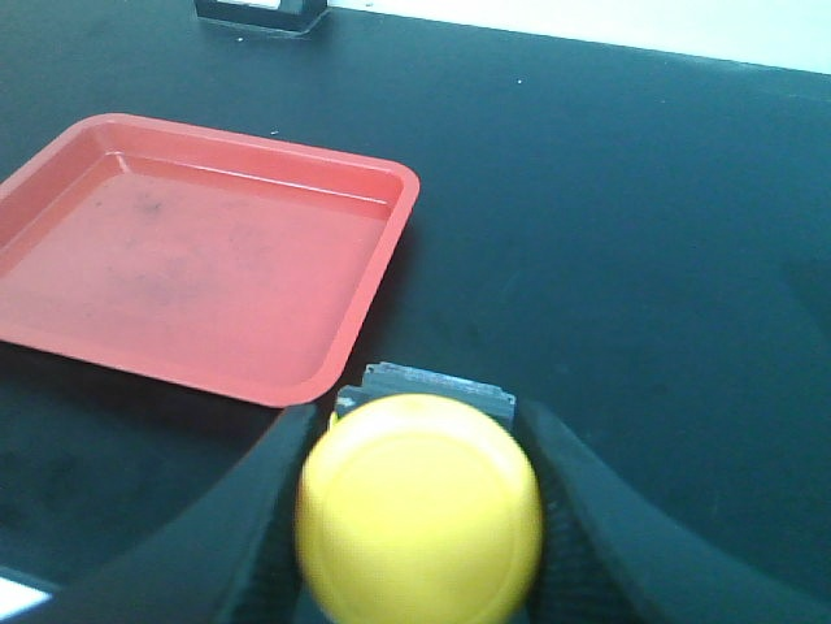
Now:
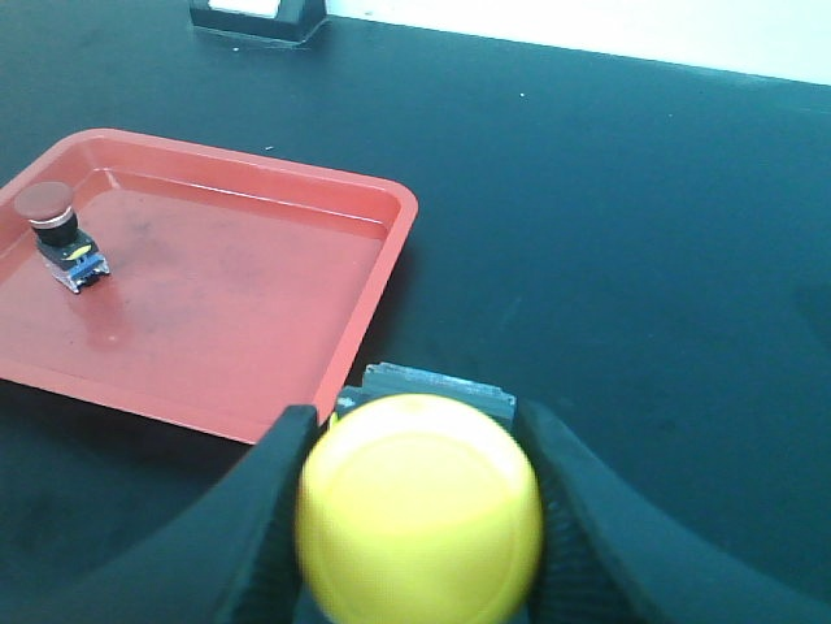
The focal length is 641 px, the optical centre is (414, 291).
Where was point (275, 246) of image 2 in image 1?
[283, 225]
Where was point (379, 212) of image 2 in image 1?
[383, 192]
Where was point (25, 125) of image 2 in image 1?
[37, 111]
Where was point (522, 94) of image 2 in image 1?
[520, 80]
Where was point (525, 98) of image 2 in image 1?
[522, 84]
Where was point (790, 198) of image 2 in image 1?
[778, 178]
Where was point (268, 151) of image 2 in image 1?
[273, 135]
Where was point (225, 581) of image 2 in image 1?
on the gripper
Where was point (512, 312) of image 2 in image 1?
[510, 286]
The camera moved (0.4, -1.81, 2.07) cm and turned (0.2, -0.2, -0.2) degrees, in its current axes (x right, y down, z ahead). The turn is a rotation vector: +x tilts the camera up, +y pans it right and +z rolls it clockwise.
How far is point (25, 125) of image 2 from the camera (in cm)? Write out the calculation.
Same point in image 1: (37, 111)
Lens distortion: small
Corrected for the turn = (37, 111) rotated by (-0.2, 0.2, 0.2) degrees = (41, 112)
Shift in x = 41 − 25 = 16 px
Pixels from centre = 41 − 414 = -373 px
Depth = (focal length × move right − pixels from centre × move ahead) / shift = (641 × 0.4 − (-373) × 2.07) / 16 = (256.4 − (-772.11)) / 16 = 1028.51 / 16 = 64.3 cm
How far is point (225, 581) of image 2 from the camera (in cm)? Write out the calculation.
Same point in image 1: it moves with the camera, so can't triangulate
Estimated depth ≈ 6.5 cm
